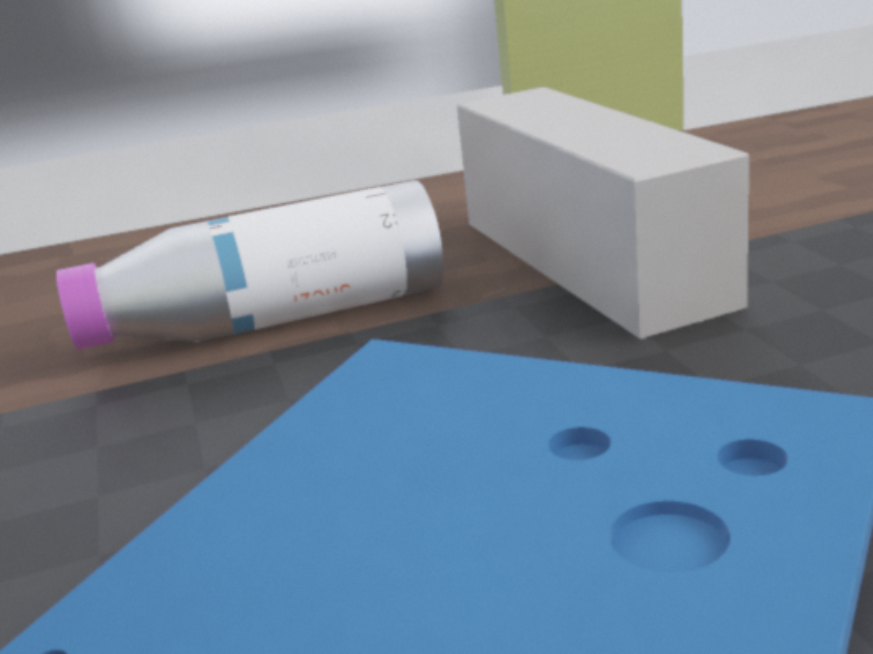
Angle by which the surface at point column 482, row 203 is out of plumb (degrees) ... 0
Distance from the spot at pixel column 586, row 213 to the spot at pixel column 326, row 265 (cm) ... 9.8
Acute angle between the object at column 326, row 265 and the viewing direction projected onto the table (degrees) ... 75
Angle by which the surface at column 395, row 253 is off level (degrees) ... 83
